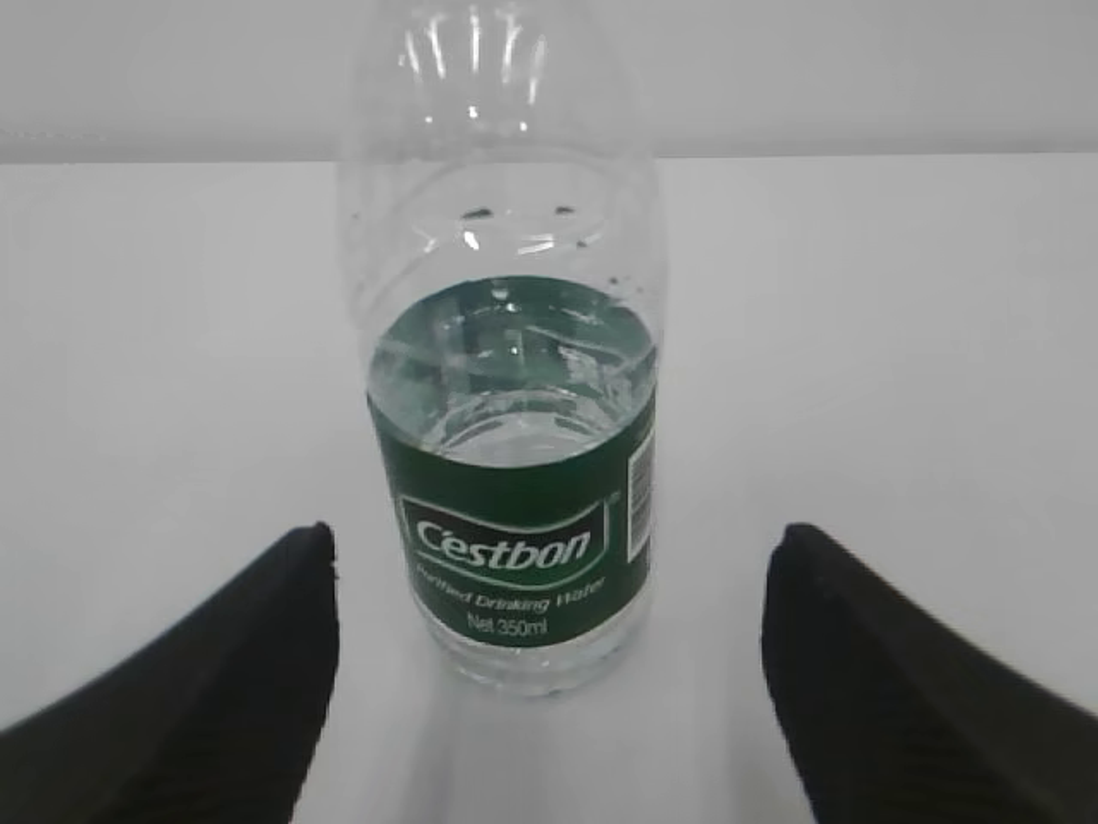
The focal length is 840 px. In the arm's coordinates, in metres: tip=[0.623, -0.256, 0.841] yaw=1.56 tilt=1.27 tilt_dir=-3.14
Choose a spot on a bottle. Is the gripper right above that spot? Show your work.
Bottle: pixel (508, 515)
Going straight down, the gripper lands at: (559, 801)
Offset right in the image ≈ -0.006 m
Offset up in the image ≈ 0.025 m
Image right, in the arm's axes = (cos(yaw), sin(yaw)) = (cos(1.56), sin(1.56)) = (0.011, 1.000)
Image up, in the arm's axes = (-sin(yaw), cos(yaw)) = (-1.000, 0.011)
Move = offset right * image right + offset up * image up = -0.006 * (0.011, 1.000) + 0.025 * (-1.000, 0.011) = (-0.025, -0.006) m
Goal = tip + move = (0.623, -0.256) + (-0.025, -0.006) = (0.598, -0.262) m
Distance to move = sqrt((-0.025)^2 + (-0.006)^2) = 0.026 m
Lined up (within 0.02 m)? 0.026 >= 0.02, so no
